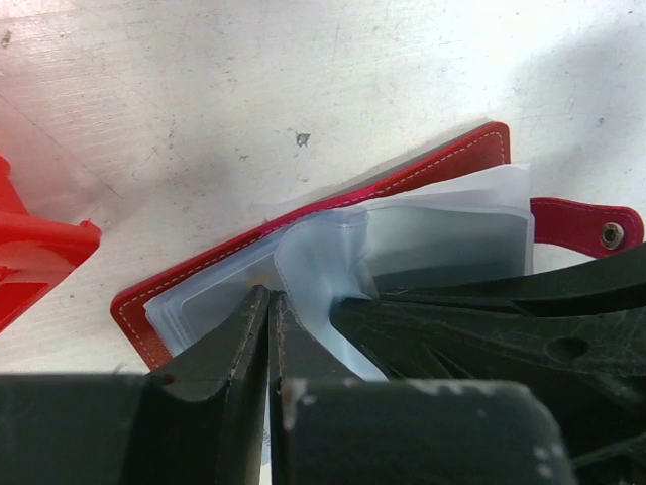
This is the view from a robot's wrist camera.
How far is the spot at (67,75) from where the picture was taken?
11.1 cm.
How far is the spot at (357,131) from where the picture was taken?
15.2 cm.
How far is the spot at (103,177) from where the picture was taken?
12.6 cm.
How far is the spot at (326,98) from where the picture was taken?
14.2 cm.
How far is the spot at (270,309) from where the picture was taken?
12.8 cm.
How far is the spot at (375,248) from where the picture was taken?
16.3 cm.
